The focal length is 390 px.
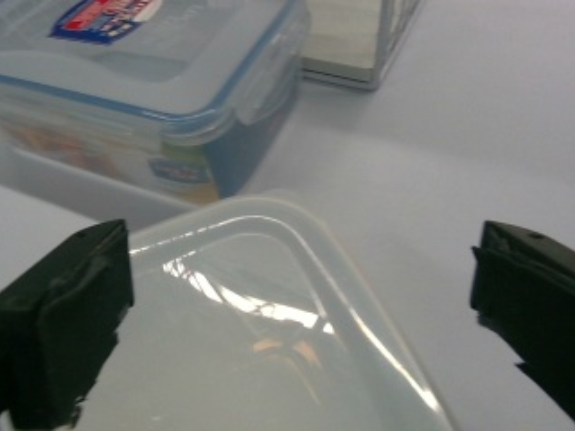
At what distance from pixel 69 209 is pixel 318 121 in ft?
0.520

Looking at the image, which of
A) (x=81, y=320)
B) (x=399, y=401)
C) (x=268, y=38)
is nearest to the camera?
(x=81, y=320)

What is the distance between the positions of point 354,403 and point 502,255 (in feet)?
0.323

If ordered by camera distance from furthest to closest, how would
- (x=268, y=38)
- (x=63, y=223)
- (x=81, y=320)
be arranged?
(x=63, y=223) → (x=268, y=38) → (x=81, y=320)

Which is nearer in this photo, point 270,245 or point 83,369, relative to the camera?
point 83,369

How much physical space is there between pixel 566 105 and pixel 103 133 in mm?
259

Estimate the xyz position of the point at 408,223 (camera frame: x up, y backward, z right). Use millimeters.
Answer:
(-4, -200, 61)

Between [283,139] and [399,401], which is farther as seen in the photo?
[283,139]

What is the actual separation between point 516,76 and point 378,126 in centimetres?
10.1

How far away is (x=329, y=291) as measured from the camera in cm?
18.1

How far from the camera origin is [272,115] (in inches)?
8.51

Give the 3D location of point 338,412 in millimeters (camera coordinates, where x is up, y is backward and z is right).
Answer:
(-77, -153, 20)

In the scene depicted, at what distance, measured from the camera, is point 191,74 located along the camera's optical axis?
0.168 metres

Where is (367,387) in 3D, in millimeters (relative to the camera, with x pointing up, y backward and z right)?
(-69, -157, 32)

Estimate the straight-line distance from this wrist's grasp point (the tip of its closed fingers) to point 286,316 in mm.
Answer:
74

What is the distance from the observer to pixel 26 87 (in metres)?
0.174

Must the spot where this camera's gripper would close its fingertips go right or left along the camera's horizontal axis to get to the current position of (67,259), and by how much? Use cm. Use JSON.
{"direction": "left", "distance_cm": 4.4}

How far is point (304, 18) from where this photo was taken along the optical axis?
0.201 meters

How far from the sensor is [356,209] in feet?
0.678

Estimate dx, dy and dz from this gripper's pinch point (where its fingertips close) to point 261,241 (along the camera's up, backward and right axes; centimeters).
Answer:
(-0.7, -8.6, -1.6)

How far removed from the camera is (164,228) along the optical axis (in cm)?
20.6

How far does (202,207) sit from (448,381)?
0.459 feet

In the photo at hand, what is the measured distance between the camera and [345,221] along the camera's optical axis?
0.666 ft

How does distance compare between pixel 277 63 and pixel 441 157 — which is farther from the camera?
pixel 441 157

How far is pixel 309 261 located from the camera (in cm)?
19.1

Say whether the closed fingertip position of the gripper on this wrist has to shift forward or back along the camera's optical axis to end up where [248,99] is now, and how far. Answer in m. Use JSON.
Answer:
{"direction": "forward", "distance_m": 0.055}

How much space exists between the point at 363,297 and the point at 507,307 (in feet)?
0.321
